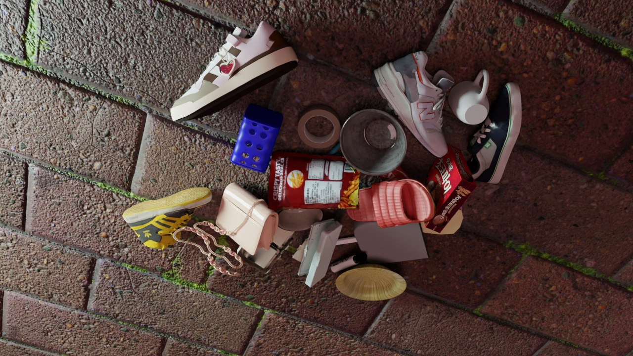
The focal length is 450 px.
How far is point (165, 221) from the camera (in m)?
1.08
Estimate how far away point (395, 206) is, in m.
0.97
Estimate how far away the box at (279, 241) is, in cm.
116.0
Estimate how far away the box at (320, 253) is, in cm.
114.0
